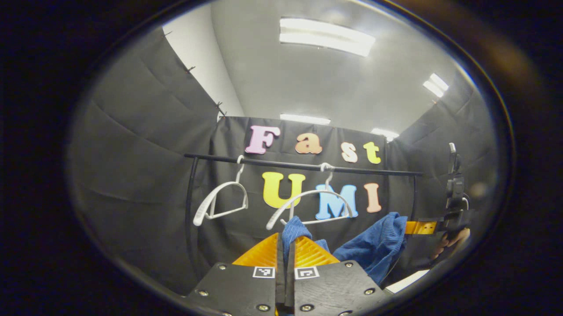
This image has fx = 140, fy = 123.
which nearer the rail at pixel <299, 165> or point <335, 241>	the rail at pixel <299, 165>
point <212, 73> depth estimate	1.300 metres
front-most of point <298, 212>, point <243, 160>	point <243, 160>
